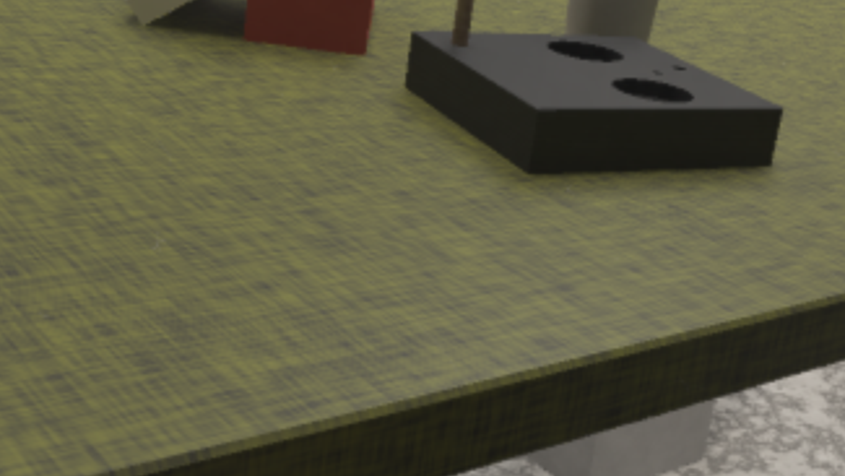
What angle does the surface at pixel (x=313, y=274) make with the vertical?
90°

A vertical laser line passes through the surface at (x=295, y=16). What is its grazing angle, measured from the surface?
0°

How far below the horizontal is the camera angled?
21°

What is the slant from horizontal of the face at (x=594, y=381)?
90°

